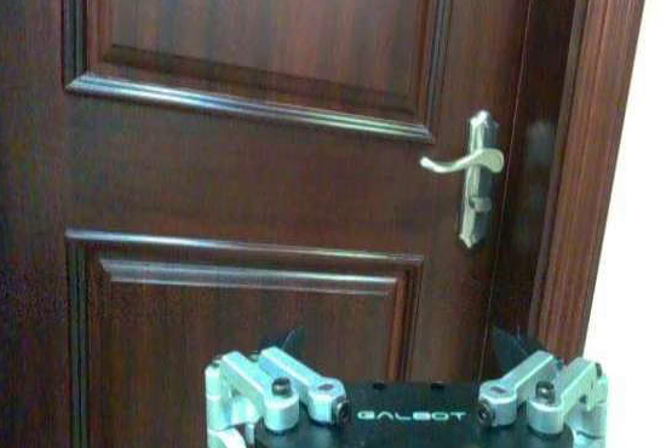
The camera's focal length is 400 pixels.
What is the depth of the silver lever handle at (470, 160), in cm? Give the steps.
True size ~ 11.4 cm
Endpoints: (420, 161), (503, 160)
Apparent size = sqrt((503 - 420)**2 + (161 - 160)**2) = 83 px
Distance from the camera = focal length * true size / apparent size = 400 * 11.4 / 83 = 54.9 cm
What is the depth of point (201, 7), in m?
0.47
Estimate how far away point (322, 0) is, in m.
0.50
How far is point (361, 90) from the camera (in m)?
0.53
